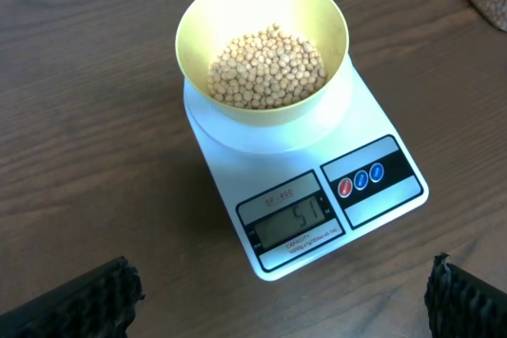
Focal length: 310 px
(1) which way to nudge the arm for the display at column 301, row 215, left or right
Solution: right
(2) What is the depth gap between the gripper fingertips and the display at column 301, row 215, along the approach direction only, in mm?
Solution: 125
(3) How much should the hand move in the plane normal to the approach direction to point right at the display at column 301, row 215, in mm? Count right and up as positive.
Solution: 12, -61
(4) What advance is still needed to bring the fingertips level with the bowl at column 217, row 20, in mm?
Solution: 193
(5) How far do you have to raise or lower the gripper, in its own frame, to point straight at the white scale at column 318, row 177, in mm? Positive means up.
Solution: -38
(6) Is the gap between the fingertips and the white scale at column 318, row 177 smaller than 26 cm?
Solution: yes
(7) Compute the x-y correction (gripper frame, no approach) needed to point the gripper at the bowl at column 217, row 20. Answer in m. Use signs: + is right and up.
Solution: -0.053, 0.073
